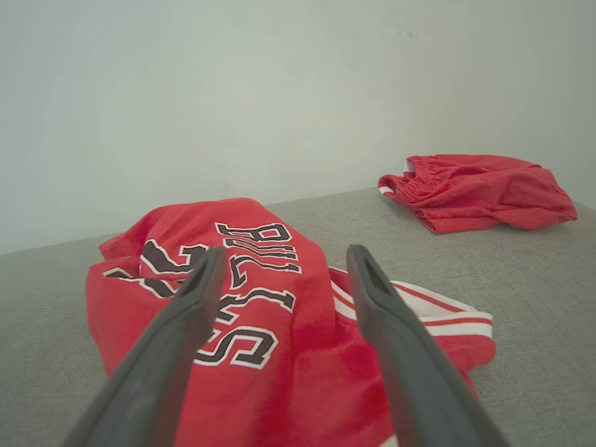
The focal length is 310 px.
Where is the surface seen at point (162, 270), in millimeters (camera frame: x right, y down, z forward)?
(-103, 36, 226)

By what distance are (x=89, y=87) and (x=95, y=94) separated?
15 millimetres

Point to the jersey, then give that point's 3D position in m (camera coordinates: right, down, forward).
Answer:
(148, 298), at (-0.095, 0.048, 0.187)

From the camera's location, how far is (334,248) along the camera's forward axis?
0.32 meters

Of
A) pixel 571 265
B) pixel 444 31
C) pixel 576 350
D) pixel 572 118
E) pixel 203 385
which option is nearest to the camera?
pixel 203 385

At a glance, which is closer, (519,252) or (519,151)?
(519,252)

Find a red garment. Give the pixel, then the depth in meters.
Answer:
[477, 192], 0.300 meters

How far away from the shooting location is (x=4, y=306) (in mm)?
327

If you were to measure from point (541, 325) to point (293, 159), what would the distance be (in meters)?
0.48

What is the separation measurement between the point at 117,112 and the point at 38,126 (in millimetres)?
163

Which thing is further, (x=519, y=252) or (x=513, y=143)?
(x=513, y=143)

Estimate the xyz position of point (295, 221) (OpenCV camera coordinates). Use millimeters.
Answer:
(-2, -2, 393)

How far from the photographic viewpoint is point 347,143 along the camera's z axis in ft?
1.95

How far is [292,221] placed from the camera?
1.295 feet

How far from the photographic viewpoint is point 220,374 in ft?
0.52

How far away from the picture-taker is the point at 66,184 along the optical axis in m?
0.61

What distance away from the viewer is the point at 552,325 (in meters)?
0.20

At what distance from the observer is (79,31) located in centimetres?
50.8

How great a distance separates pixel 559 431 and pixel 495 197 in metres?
0.21
